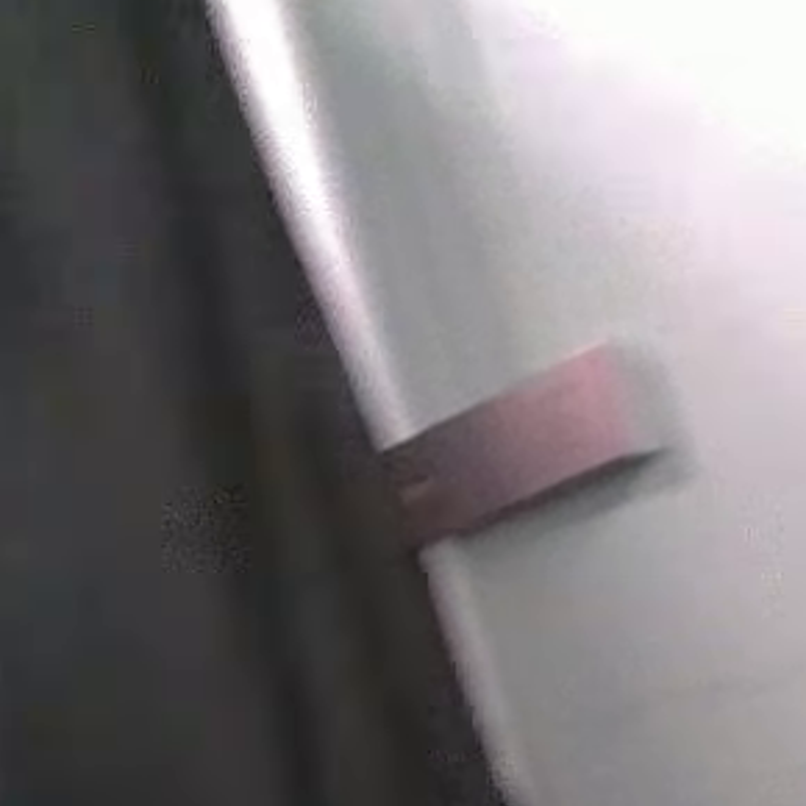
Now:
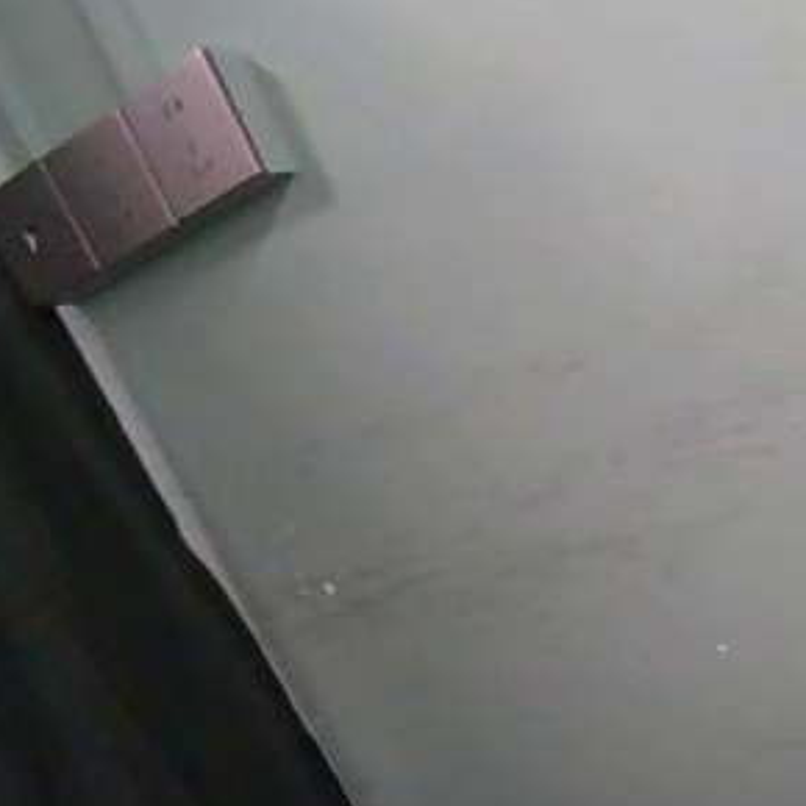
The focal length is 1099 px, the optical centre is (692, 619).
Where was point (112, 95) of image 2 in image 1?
[512, 369]
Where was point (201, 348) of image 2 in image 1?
[549, 594]
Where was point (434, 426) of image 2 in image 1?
[760, 699]
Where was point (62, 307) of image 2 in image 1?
[436, 546]
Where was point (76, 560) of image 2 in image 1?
[406, 778]
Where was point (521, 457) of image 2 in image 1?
out of view
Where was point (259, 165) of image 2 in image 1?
[633, 442]
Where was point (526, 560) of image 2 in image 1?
out of view
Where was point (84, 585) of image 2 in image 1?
[409, 802]
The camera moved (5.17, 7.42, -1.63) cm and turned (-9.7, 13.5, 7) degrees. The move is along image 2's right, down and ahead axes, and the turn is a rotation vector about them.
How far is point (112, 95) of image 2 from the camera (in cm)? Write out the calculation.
Same point in image 1: (512, 369)
Lens distortion: too large to triangulate
Estimated depth: about 81.3 cm
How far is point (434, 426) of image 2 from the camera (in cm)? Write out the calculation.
Same point in image 1: (760, 699)
Lens distortion: small
Without the rotation = (760, 699) rotated by (9.7, -13.5, -7) degrees = (497, 519)
Shift in y = 519 - 426 = 93 px
Pixels from centre = 519 - 619 = -100 px
Depth = (focal length * move down - pixels from centre * move ahead) / shift = (1099 * 7.42 - (-100) * (-1.63)) / 93 = (8154.58 - 163) / 93 = 7991.58 / 93 = 85.9 cm
